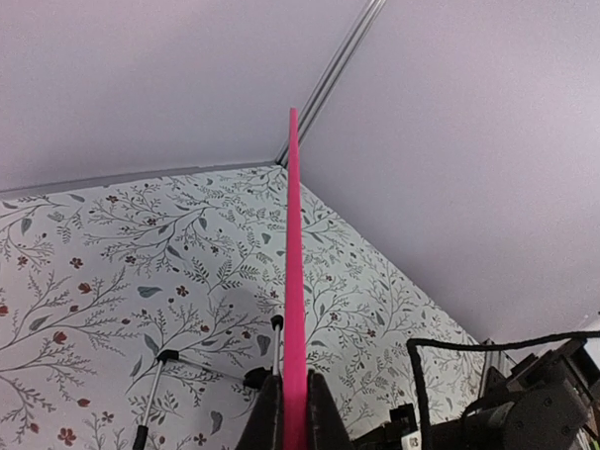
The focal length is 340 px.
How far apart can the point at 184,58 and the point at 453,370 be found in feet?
2.409

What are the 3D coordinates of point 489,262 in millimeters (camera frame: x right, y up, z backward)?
(439, -89, -697)

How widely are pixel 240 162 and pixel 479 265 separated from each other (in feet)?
2.059

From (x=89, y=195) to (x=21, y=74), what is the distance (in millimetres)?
212

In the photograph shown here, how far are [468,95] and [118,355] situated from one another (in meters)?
0.794

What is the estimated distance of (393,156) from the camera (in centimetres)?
78.4

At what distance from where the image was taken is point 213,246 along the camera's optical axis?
51.4 centimetres

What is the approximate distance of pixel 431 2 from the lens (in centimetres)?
64.5

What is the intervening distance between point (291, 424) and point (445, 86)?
2.571 feet

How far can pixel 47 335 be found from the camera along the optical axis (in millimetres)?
266

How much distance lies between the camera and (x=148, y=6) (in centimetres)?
36.4

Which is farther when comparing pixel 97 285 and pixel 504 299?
pixel 504 299

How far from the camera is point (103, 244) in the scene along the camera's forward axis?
39.7cm

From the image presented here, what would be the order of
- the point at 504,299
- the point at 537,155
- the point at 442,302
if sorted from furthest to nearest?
the point at 442,302 > the point at 504,299 > the point at 537,155

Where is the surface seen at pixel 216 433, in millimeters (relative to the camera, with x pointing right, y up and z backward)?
(-84, -213, -291)

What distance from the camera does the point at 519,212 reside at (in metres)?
0.642

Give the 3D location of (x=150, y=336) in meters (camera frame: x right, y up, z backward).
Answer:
(-0.168, -0.127, -0.340)

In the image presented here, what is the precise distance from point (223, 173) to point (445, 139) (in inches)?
19.81

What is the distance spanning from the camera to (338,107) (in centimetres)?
83.7

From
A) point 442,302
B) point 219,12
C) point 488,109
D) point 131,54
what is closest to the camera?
point 131,54

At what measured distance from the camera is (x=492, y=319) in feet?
2.327

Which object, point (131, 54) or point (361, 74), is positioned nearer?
point (131, 54)

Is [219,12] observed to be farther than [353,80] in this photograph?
No
